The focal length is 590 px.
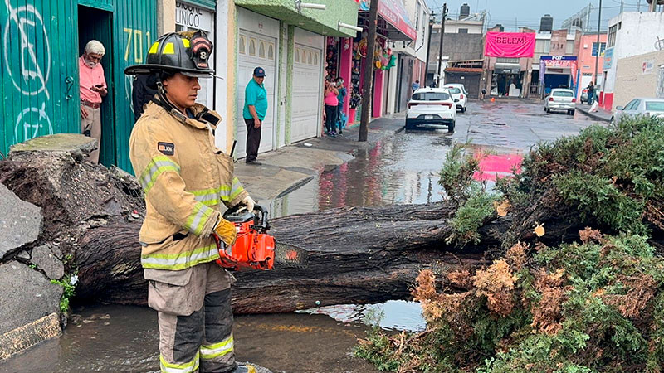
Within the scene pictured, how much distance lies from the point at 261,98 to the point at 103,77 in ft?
13.1

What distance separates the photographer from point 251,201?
129 inches

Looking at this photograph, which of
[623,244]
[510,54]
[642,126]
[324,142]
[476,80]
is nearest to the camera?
[623,244]

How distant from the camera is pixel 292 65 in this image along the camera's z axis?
1441 centimetres

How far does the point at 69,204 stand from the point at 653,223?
13.2 ft

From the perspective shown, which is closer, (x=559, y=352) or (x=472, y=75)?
(x=559, y=352)

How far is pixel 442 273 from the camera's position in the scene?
12.9ft

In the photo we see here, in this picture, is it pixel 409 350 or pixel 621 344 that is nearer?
pixel 621 344

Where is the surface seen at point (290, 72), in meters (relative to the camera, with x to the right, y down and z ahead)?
(-1.02, -2.77, 14.34)

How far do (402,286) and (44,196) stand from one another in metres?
2.72

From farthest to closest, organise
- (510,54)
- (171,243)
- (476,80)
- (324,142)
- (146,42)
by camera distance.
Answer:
(476,80)
(510,54)
(324,142)
(146,42)
(171,243)

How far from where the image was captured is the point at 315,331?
4207 mm

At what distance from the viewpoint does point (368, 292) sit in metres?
4.24

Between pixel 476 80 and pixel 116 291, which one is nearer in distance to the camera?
pixel 116 291

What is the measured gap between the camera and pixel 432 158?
14.6 metres

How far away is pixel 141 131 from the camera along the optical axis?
8.93 ft

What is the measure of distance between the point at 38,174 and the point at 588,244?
3878mm

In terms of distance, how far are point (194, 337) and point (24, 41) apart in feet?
14.4

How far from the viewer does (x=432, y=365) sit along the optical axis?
11.5 feet

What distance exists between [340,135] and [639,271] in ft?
50.8

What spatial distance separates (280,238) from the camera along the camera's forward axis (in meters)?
4.37

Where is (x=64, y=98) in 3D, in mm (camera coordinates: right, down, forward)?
(-2967, -980, 6543)

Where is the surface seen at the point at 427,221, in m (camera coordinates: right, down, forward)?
(0.69, 0.26, 4.30)
